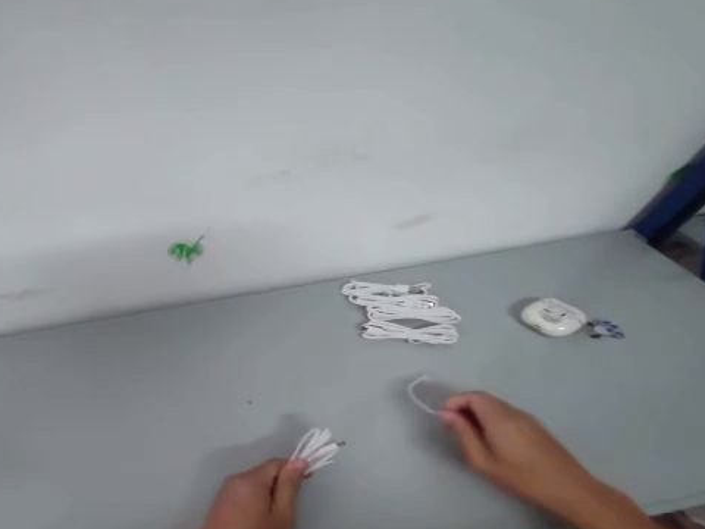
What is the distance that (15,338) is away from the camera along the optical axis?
0.447 meters

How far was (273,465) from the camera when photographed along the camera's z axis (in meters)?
0.352

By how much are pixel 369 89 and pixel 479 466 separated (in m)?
0.497

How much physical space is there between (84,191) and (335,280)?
12.53 inches

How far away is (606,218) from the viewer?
718 millimetres

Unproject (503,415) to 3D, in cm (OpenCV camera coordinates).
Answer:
(11.2, 15.5, 37.9)

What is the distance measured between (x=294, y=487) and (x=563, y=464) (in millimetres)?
195

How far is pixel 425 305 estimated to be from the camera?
1.912ft

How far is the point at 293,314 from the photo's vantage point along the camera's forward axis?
21.61 inches

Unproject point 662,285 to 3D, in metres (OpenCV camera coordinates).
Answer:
(0.396, 0.045, 0.738)

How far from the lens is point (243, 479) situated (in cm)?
32.9

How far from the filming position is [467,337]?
0.873m

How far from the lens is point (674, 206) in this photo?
0.730 metres

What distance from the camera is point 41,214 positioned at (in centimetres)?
44.2

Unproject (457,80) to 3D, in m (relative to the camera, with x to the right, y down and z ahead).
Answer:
(0.103, -0.260, 0.596)
